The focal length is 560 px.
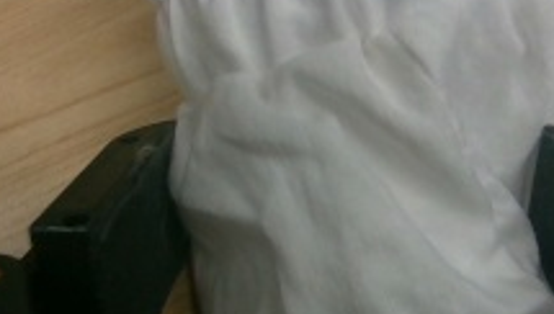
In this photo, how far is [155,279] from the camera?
0.085 meters

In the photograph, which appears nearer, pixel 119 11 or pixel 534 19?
pixel 534 19

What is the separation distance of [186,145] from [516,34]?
6.2 cm

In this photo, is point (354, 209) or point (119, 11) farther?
point (119, 11)

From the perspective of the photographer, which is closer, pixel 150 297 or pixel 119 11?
pixel 150 297

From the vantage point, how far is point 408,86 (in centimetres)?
9.3

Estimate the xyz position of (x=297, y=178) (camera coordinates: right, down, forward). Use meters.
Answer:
(0.003, 0.004, 0.091)

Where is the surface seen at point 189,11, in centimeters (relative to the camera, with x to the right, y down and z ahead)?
(-1.5, -2.6, 9.9)

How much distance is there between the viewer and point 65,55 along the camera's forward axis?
0.404 ft

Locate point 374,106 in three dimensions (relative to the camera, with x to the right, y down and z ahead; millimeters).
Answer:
(16, -8, 92)

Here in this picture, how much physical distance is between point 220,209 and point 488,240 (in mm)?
44

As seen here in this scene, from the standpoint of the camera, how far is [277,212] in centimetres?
9.0

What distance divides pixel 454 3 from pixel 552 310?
0.177ft

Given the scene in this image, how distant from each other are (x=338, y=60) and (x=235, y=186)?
2.8cm

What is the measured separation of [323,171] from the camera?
0.090m

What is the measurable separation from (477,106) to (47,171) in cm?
8.3

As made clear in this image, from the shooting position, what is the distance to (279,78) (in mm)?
96

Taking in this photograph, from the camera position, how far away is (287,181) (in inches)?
3.59

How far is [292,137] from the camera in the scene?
9.2cm

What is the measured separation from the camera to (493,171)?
97 mm

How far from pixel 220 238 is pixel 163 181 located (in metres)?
0.013
